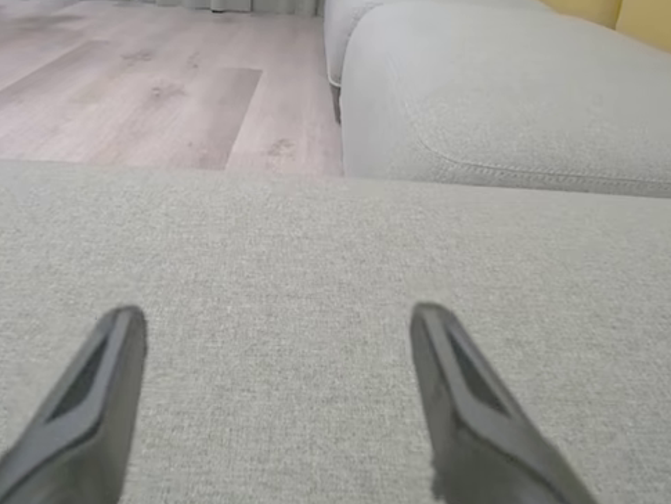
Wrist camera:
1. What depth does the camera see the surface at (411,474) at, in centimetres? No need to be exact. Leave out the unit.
22
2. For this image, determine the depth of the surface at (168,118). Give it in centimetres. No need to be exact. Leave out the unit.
178
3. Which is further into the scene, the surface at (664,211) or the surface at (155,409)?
surface at (664,211)
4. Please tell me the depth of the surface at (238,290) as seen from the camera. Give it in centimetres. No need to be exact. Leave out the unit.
31
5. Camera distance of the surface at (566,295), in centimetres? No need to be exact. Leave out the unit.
33
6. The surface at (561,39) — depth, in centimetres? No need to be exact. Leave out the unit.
116
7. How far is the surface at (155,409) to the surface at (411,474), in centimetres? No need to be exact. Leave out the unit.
9
